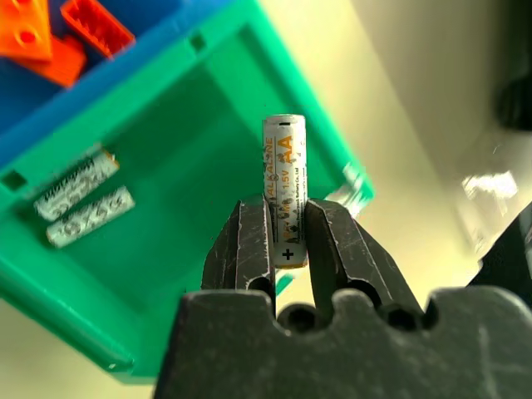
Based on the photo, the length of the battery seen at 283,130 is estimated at 1.9 inches.
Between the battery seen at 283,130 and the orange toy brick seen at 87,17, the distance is 4.9 inches.
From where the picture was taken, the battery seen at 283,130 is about 4.0 inches away.
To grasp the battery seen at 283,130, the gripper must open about 0.5 inches.
